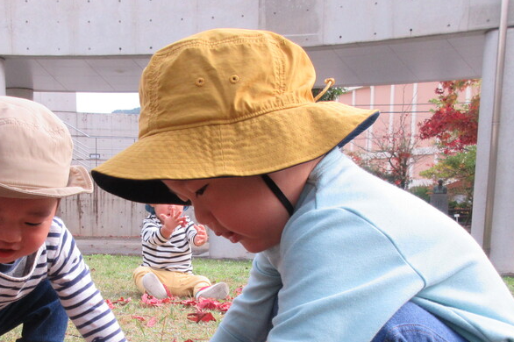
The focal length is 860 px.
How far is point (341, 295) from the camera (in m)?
0.731
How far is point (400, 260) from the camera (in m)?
0.755
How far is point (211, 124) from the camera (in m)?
0.790
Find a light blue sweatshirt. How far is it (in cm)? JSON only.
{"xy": [348, 303], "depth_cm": 73.1}
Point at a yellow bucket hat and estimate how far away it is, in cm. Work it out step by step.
Location: (225, 113)
Opposite edges: (94, 171), (375, 110)
Span in the image = √((375 - 94)² + (171 - 110)²) = 288 px
Physical span ≈ 26.6 cm
Depth = focal length · physical span / span in the image = 860 · 26.6 / 288 = 79.4 cm
